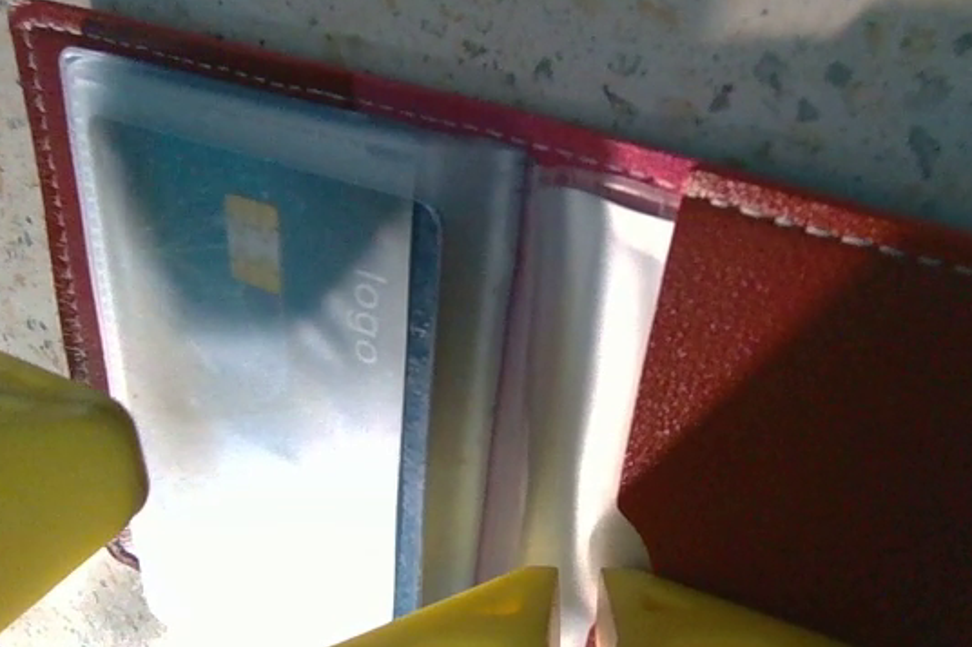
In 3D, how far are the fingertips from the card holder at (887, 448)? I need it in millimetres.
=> 46
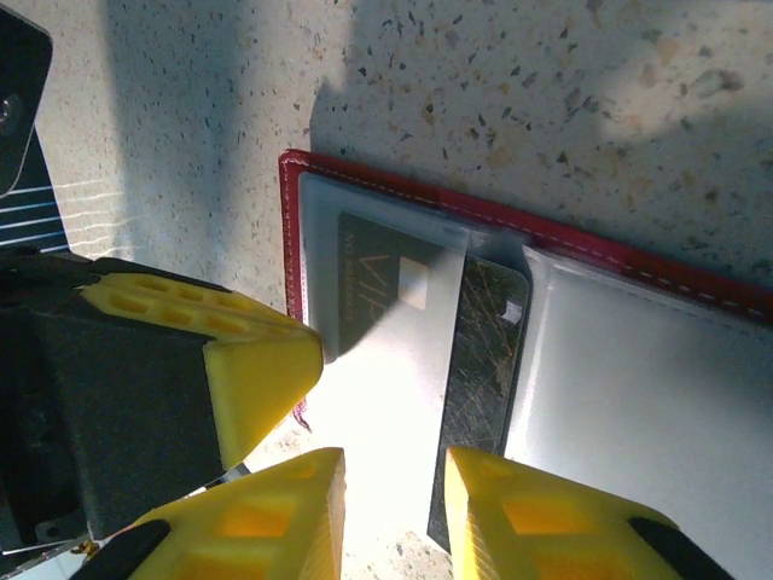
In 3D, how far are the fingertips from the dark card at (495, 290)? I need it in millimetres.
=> 40
